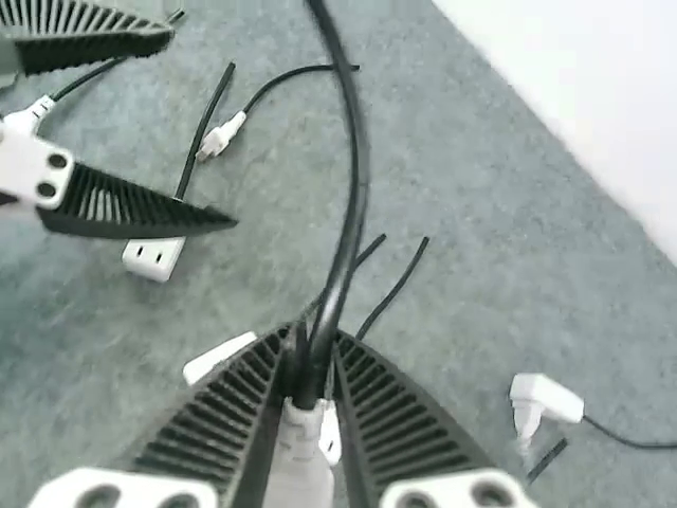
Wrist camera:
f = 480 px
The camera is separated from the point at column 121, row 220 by 6.3 inches.
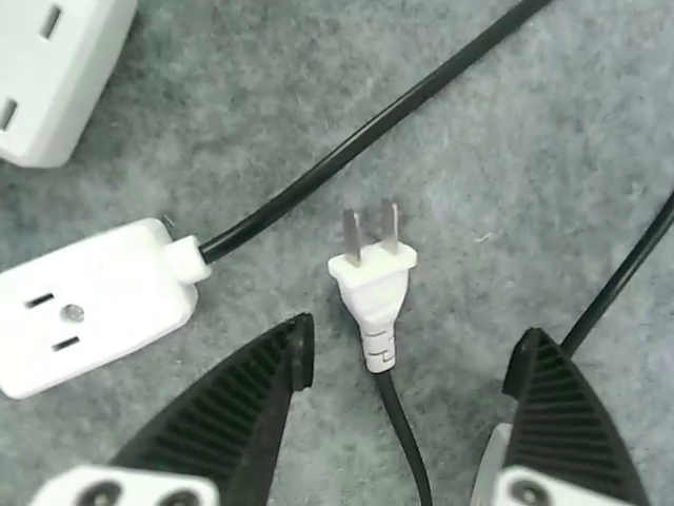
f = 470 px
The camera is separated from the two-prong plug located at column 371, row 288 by 5.3 inches.
